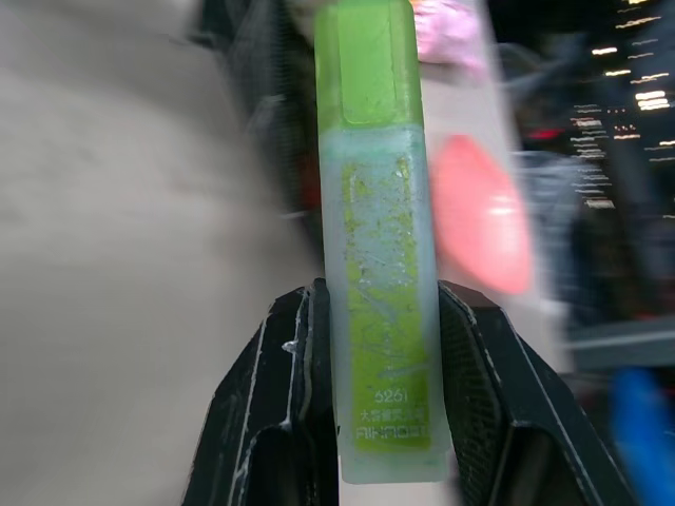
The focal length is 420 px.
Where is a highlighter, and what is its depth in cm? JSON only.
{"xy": [373, 253], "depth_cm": 8.7}
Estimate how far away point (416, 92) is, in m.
0.094
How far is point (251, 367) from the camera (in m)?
0.065
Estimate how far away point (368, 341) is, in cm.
8.5
